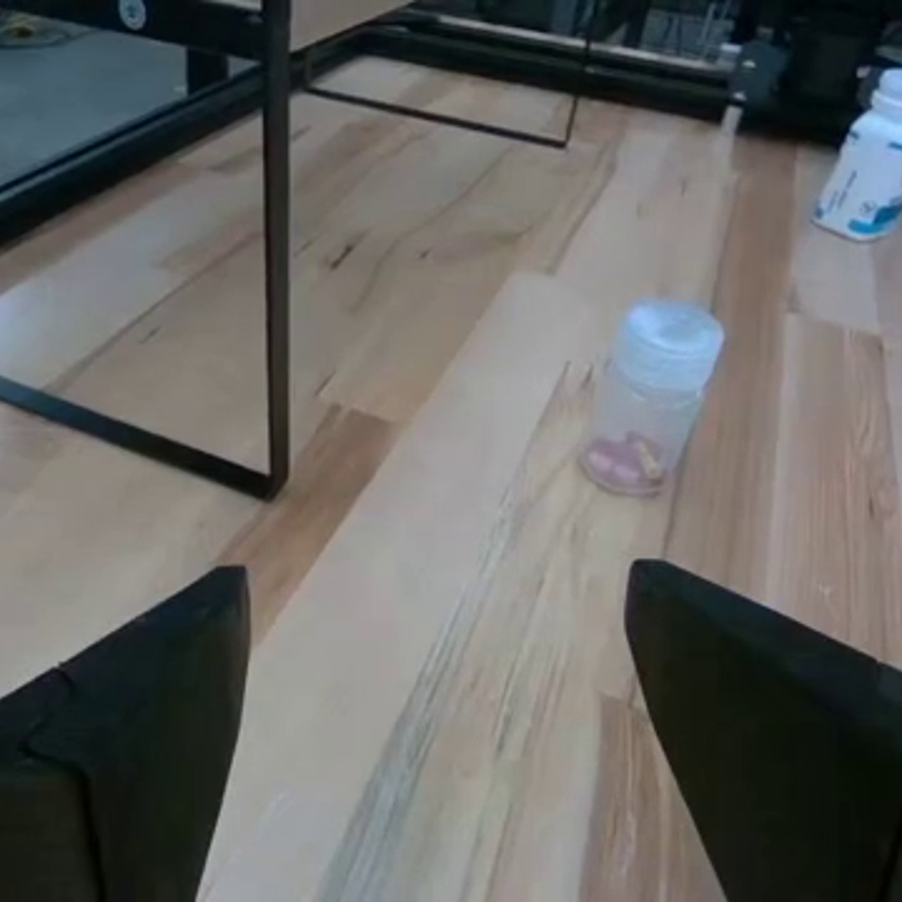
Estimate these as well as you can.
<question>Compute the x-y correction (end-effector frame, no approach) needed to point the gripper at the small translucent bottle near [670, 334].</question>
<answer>right 0.088 m / up 0.005 m</answer>
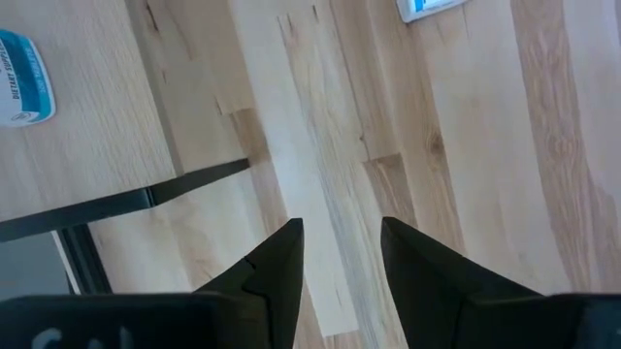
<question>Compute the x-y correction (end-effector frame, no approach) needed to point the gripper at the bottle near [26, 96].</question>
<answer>left 0.167 m / up 0.039 m</answer>
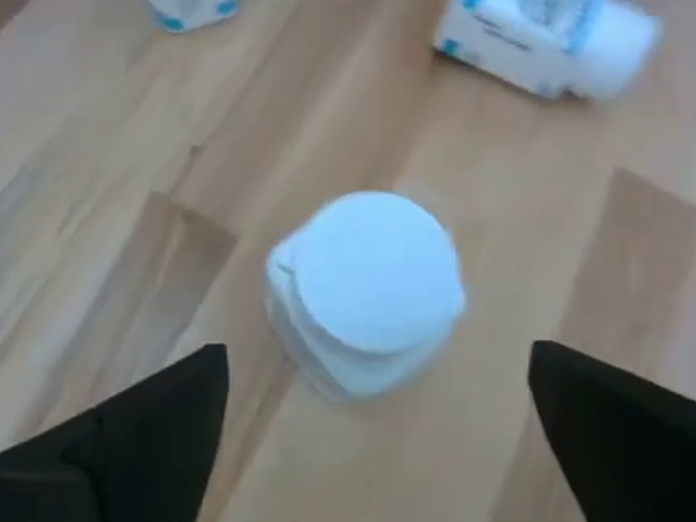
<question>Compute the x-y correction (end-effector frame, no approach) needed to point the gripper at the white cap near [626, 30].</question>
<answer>right 0.111 m / up 0.081 m</answer>
